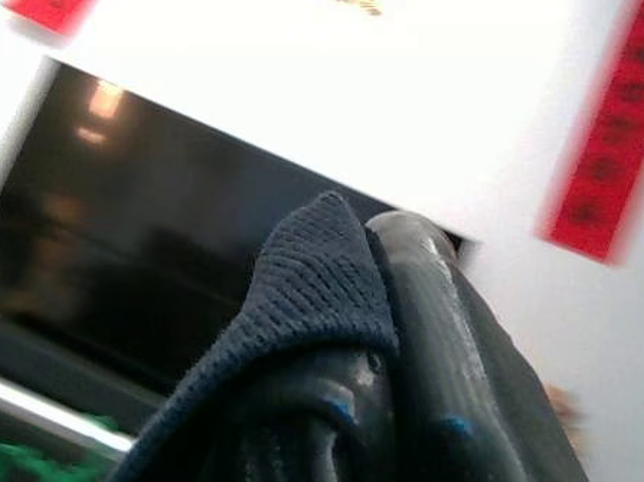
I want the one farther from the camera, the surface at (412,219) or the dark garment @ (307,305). the surface at (412,219)
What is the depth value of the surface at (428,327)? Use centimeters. about 6.6 cm
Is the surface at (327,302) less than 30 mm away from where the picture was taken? no
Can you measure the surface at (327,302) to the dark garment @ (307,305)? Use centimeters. about 0.2 cm
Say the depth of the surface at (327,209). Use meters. about 0.085 m
